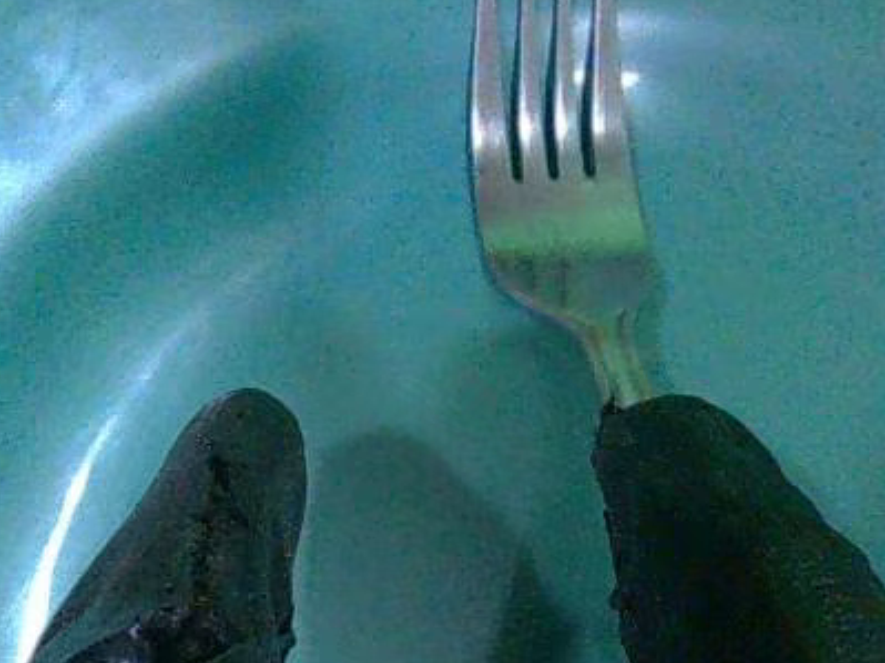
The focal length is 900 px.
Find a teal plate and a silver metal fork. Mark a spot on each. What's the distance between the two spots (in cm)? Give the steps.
Teal plate: pixel (156, 178), depth ≈ 11.9 cm
Silver metal fork: pixel (564, 245), depth ≈ 11.7 cm
Offset across the image ≈ 5.5 cm
Depth offset = 11.9 - 11.7 = 0.2 cm
Total distance = sqrt(offset across the image^2 + depth offset^2) = sqrt(5.5^2 + 0.2^2) = 5.5 cm
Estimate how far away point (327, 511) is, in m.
0.109
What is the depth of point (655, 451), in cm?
8.5
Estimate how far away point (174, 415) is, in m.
0.116
